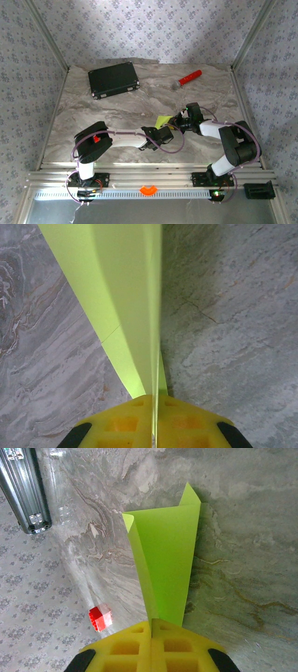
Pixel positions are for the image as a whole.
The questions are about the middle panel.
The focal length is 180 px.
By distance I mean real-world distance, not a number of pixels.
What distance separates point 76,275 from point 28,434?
131 mm

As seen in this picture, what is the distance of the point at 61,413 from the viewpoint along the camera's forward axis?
129 millimetres

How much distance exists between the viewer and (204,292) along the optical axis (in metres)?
0.088

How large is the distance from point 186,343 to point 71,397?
8.9cm

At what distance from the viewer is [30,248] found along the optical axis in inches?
5.11

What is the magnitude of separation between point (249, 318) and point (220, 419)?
1.81 inches

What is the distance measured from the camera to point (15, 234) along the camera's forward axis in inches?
5.28

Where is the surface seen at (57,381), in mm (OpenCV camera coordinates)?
(-67, 32, 129)

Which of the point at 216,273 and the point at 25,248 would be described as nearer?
the point at 216,273

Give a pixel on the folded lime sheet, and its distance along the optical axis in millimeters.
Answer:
(126,303), 103 millimeters

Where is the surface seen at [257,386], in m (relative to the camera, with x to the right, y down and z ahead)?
(0.048, 0.023, 0.083)

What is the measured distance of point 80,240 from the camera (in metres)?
0.111

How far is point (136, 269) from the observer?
0.324ft

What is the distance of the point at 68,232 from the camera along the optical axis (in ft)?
0.373

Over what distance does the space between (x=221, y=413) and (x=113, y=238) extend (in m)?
0.109

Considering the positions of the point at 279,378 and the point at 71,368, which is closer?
the point at 279,378

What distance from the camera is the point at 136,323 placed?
0.102m

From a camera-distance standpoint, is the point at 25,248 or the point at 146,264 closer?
the point at 146,264
